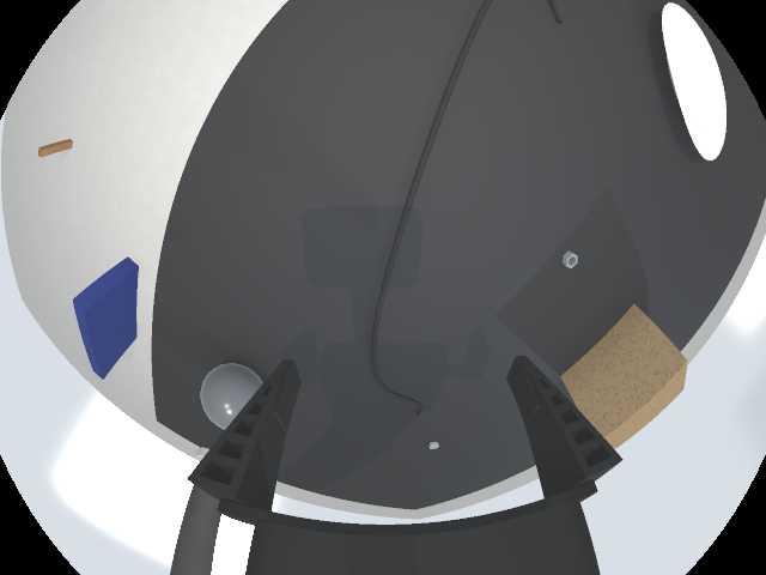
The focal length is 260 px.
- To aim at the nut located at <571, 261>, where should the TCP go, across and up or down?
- right 4.5 in, up 1.5 in
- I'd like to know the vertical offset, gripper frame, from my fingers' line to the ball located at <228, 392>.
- down 1.8 in
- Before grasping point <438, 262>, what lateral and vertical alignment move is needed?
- right 0.8 in, up 1.3 in
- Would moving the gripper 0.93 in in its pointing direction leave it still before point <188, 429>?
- yes
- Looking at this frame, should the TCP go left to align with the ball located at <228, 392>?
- yes
